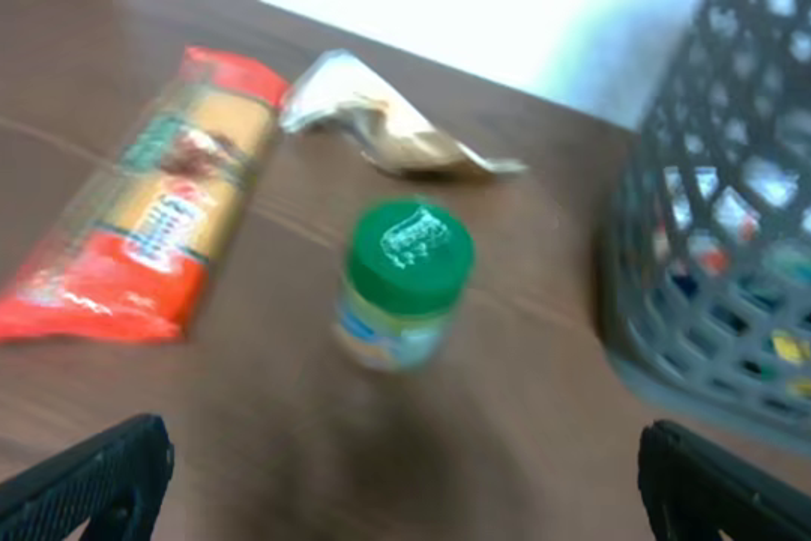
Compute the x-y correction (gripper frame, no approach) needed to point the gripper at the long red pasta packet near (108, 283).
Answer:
6.2 inches left, then 1.9 inches down
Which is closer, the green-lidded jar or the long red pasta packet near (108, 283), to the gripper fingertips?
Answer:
green-lidded jar
